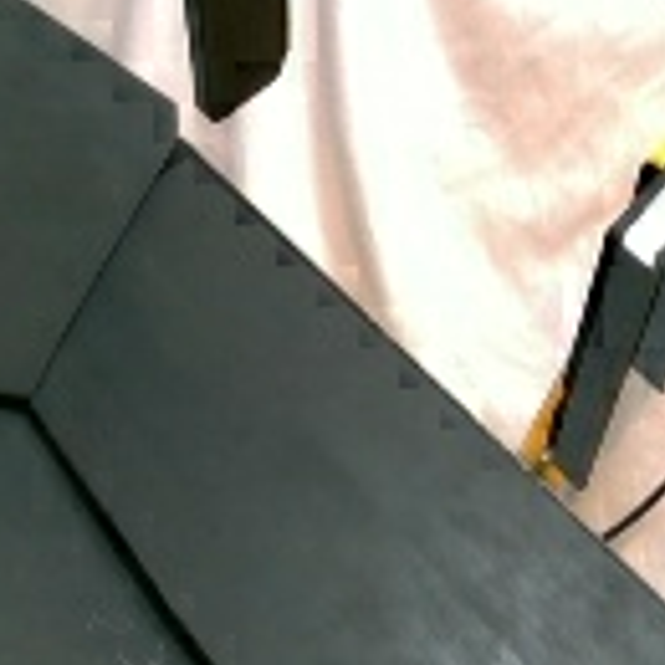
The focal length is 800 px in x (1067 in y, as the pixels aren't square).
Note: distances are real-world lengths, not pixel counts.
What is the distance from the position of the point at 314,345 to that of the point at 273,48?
39.0 centimetres

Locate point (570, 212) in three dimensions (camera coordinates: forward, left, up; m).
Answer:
(0.616, -0.182, 0.069)

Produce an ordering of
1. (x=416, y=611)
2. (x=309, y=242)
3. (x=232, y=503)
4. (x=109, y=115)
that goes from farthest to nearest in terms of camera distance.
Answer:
(x=309, y=242), (x=109, y=115), (x=232, y=503), (x=416, y=611)

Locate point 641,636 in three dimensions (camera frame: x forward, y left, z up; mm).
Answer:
(420, -166, -123)

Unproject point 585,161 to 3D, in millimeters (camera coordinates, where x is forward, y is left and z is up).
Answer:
(615, -194, 98)

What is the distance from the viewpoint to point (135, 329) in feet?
1.780

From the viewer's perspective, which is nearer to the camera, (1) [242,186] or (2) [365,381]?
(2) [365,381]

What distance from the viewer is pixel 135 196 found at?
61.1 cm

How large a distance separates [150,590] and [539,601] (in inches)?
8.45

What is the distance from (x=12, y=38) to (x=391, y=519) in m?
0.338

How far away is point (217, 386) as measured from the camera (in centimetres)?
51.4

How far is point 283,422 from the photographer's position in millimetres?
498

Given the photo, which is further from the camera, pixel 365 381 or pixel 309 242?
pixel 309 242

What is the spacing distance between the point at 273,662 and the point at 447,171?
14.32 inches

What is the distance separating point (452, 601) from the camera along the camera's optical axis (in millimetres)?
430

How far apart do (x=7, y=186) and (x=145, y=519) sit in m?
0.187

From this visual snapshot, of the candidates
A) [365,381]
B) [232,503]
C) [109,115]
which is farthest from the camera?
[109,115]

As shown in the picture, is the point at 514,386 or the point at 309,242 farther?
the point at 309,242

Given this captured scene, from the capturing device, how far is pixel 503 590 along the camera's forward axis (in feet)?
1.423

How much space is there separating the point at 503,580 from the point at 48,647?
237mm

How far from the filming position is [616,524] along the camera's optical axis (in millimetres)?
553

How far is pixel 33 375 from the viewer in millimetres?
512

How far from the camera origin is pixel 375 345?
536mm
